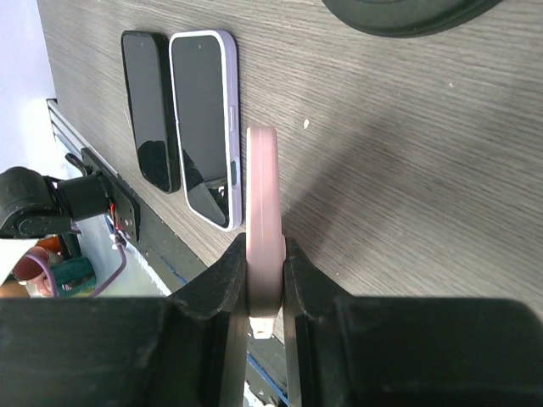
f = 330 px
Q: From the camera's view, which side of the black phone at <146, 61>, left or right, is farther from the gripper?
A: Left.
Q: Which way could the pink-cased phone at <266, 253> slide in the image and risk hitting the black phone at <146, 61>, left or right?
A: Left.
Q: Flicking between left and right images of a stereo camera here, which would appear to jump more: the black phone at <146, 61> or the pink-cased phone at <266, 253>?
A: The pink-cased phone.
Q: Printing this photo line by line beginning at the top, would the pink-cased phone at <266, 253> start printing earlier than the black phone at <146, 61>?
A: No.
